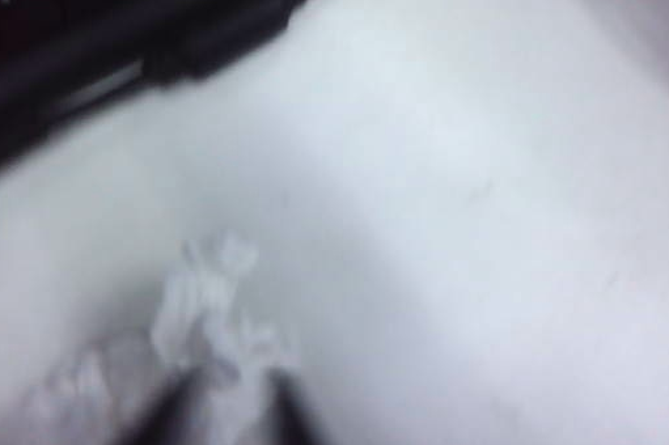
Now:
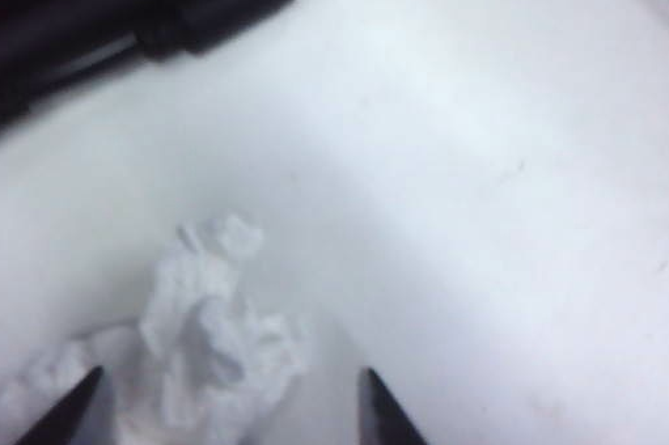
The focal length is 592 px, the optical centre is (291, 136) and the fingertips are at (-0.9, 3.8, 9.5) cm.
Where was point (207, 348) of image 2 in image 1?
[209, 356]
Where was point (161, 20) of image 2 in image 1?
[165, 49]
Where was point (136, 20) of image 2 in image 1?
[143, 50]
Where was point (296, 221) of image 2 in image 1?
[288, 239]
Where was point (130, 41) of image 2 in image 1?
[138, 70]
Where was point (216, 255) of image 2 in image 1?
[216, 272]
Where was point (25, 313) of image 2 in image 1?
[46, 323]
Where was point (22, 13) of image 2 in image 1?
[40, 44]
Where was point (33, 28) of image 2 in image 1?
[50, 58]
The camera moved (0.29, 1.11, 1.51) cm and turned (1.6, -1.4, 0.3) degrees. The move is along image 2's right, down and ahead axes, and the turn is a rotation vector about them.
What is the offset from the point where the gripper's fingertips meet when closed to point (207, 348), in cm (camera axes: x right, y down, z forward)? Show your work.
Match in image 1: (209, 356)
Lens distortion: small
With the camera's turn undone = (209, 356) rotated by (-1.6, 1.4, -0.3) degrees = (224, 375)
Parallax in y = 375 - 348 = 27 px
Pixels from centre = 375 - 136 = 239 px
Depth = (focal length · move down - pixels from centre · move ahead) / parallax = (592 · 1.11 - 239 · 1.51) / 27 = (657.12 - 360.89) / 27 = 296.23 / 27 = 11.0 cm
Right of the camera = (x - centre x) · depth / focal length = (207 - 291) · 11.0 / 592 = -1.6 cm
Down from the camera = (y - centre y) · depth / focal length = (348 - 136) · 11.0 / 592 = 3.9 cm
Offset = (right, down, depth) - fingertips = (-1.6, 3.9, 11.0) - (-0.9, 3.8, 9.5) = (-0.7, 0.1, 1.5) cm
Would closing now pinch that exact spot? maybe
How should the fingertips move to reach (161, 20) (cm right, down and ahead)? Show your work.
Match in image 1: (165, 49)
Lens distortion: small
With the camera's turn undone = (165, 49) rotated by (-1.6, 1.4, -0.3) degrees = (180, 67)
Parallax in y = 67 - 20 = 47 px
Pixels from centre = 67 - 136 = -69 px
Depth = (focal length · move down - pixels from centre · move ahead) / parallax = (592 · 1.11 - (-69) · 1.51) / 47 = (657.12 - (-104.19)) / 47 = 761.31 / 47 = 16.2 cm
Right of the camera = (x - centre x) · depth / focal length = (161 - 291) · 16.2 / 592 = -3.6 cm
Down from the camera = (y - centre y) · depth / focal length = (20 - 136) · 16.2 / 592 = -3.2 cm
Offset = (right, down, depth) - fingertips = (-3.6, -3.2, 16.2) - (-0.9, 3.8, 9.5) = (-2.7, -7.0, 6.7) cm
Would closing now pinch that exact spot? no
